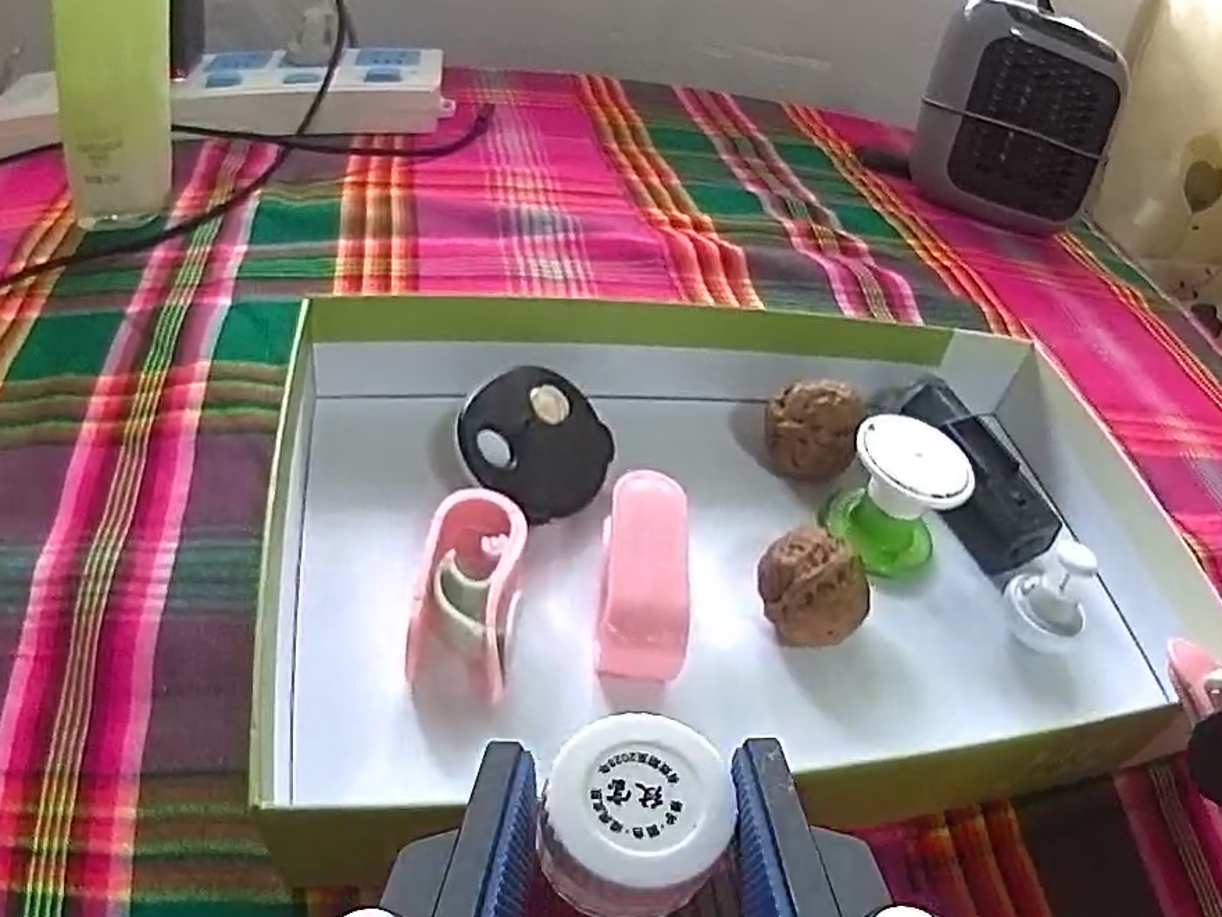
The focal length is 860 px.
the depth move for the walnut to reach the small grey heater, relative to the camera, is farther
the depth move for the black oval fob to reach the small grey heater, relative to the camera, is farther
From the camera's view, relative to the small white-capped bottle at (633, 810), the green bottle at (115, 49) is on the left.
